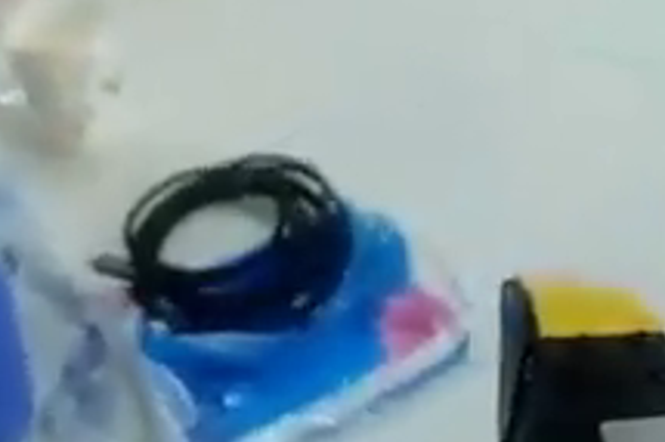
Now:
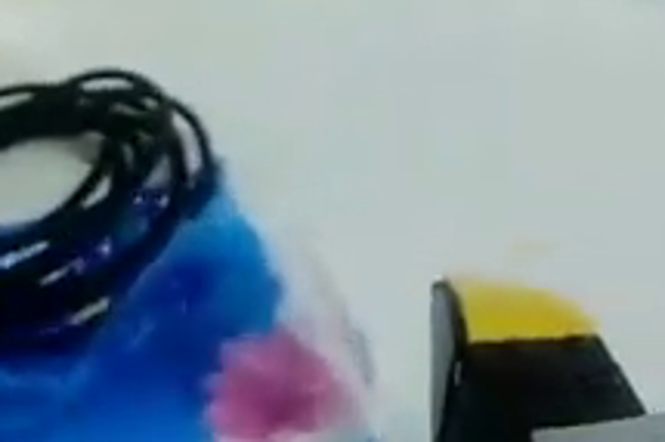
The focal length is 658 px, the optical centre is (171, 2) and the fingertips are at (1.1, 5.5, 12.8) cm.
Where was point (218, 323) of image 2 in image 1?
[381, 289]
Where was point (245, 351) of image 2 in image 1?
[396, 302]
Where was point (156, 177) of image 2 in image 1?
[313, 219]
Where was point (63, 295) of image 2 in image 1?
[280, 293]
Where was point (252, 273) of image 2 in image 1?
[398, 260]
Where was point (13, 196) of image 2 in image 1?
[218, 241]
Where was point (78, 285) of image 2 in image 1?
[286, 287]
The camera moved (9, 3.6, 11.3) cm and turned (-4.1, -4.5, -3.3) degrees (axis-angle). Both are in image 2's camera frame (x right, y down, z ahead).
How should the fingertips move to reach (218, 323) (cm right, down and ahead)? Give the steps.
Match in image 1: (381, 289)
Lens distortion: too large to triangulate
Estimated depth ~ 13.3 cm
Right of the camera ~ 1.0 cm
Down from the camera ~ 7.1 cm
Offset = (right, down, depth) - fingertips = (1.0, 7.1, 13.3) - (1.1, 5.5, 12.8) = (-0.1, 1.6, 0.5) cm
Between the fingers? maybe
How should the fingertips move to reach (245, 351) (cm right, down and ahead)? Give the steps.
Match in image 1: (396, 302)
Lens distortion: too large to triangulate
Estimated depth ~ 13.1 cm
Right of the camera ~ 1.7 cm
Down from the camera ~ 7.8 cm
Offset = (right, down, depth) - fingertips = (1.7, 7.8, 13.1) - (1.1, 5.5, 12.8) = (0.6, 2.3, 0.3) cm
Between the fingers? no
